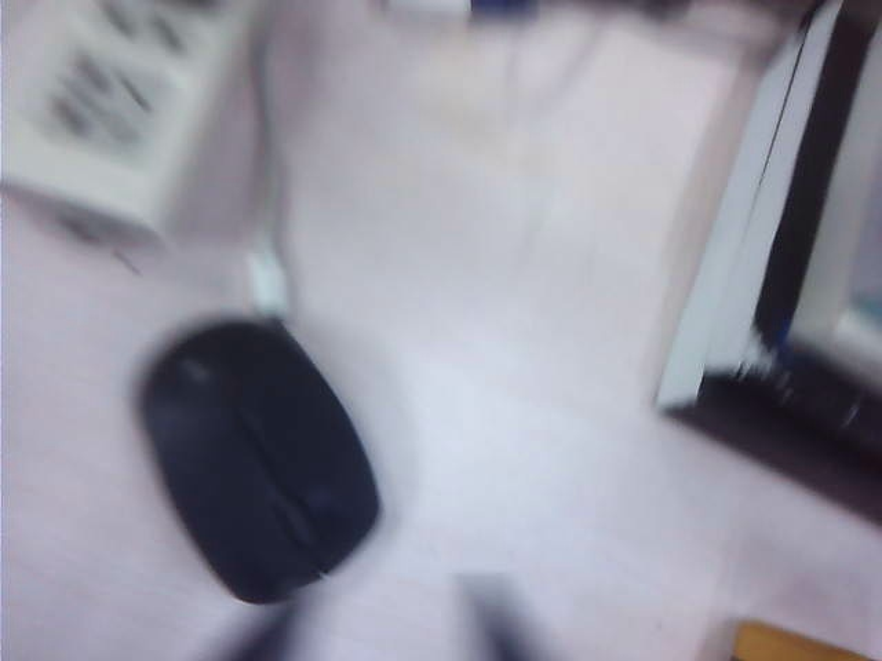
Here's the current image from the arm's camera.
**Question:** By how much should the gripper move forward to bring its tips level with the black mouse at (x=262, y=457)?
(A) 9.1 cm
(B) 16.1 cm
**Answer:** A

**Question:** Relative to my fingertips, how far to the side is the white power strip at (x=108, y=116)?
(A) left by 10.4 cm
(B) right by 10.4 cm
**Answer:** A

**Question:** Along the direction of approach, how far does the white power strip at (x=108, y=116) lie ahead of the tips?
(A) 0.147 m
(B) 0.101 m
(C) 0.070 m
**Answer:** A

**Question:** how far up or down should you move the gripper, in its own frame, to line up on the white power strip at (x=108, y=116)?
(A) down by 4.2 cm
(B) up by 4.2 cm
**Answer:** B

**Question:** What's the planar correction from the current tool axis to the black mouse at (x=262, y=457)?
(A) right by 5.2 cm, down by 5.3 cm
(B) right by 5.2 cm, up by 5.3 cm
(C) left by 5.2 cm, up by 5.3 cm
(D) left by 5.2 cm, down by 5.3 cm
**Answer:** D

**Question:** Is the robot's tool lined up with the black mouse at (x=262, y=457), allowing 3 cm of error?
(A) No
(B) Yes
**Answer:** A

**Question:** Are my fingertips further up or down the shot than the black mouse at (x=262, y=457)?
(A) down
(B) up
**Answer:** A

